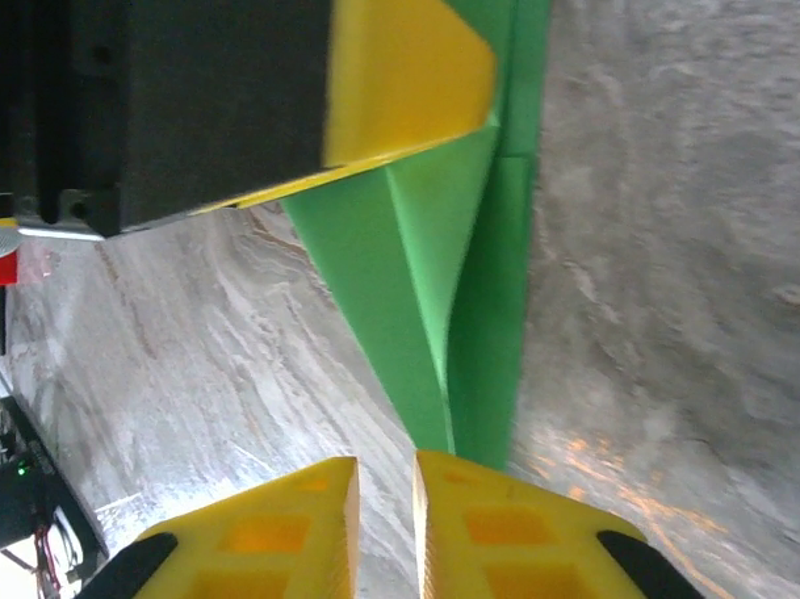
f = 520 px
Q: In the approach direction, what's the distance between the fingertips and the green paper @ (415, 241)? A rough figure will do. Use a full sentence.
A: For the fingertips to be even with the green paper @ (415, 241), the arm must advance 6 cm.
Q: In the wrist camera's image, what's the vertical gap between the green paper @ (415, 241) and the gripper's pointing direction? A rough figure will do. Use a full sentence.
A: The gripper's vertical error to the green paper @ (415, 241), expressed in its own frame, is 2 cm up.
